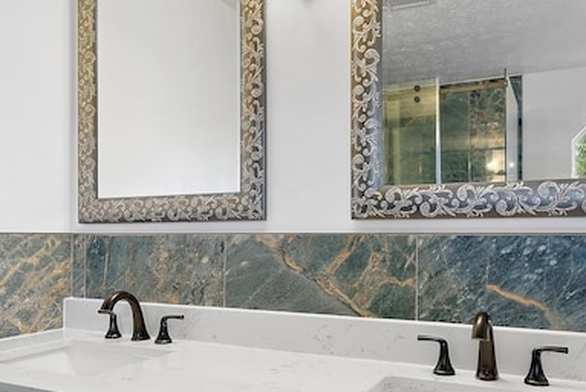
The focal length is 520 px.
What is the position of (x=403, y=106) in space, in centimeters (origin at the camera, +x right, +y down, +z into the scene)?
(30, -24, 145)

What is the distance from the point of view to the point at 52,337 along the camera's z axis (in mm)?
1788

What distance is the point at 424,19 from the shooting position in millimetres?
1442

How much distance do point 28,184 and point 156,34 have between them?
0.68 m

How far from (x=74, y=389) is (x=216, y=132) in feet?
2.91

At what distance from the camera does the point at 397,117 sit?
1.45m

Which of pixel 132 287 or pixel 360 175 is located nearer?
pixel 360 175

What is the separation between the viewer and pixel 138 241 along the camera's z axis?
6.03ft

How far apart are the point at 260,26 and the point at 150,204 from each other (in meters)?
0.69

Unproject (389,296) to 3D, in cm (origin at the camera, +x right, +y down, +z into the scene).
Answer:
(27, 28, 140)

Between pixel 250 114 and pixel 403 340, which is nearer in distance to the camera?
pixel 403 340

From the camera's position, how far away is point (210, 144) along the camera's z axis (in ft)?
5.69

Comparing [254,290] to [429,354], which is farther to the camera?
[254,290]

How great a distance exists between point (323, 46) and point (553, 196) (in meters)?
0.77

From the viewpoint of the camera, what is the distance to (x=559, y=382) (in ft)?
3.79

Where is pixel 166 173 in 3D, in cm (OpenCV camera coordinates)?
(-43, -7, 182)

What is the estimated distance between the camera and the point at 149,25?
1910 millimetres

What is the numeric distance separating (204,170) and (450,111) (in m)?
0.80

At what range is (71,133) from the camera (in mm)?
2017

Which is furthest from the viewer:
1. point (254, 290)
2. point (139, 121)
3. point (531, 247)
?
point (139, 121)

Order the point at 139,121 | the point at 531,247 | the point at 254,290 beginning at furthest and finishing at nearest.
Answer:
the point at 139,121, the point at 254,290, the point at 531,247

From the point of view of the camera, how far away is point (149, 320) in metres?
1.76

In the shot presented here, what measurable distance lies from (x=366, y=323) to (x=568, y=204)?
59 centimetres
